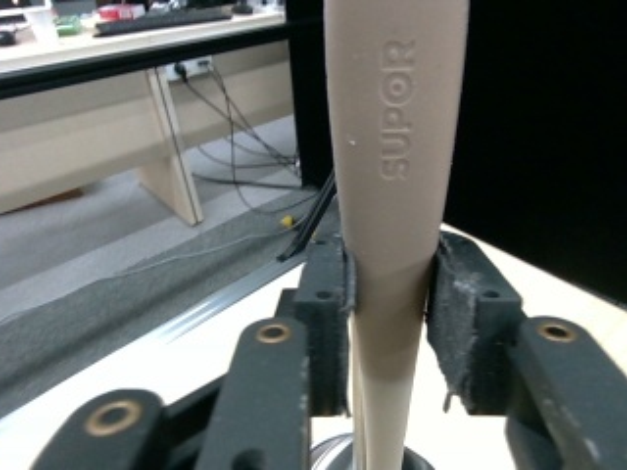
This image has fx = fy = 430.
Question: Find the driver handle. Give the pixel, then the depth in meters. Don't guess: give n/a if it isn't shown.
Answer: n/a

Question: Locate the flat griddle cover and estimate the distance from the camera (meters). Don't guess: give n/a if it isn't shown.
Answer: n/a

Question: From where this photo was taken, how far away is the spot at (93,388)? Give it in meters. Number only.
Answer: 0.457

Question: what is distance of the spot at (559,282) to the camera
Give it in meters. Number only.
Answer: 0.530

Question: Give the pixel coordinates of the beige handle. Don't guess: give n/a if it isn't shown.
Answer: (394,147)

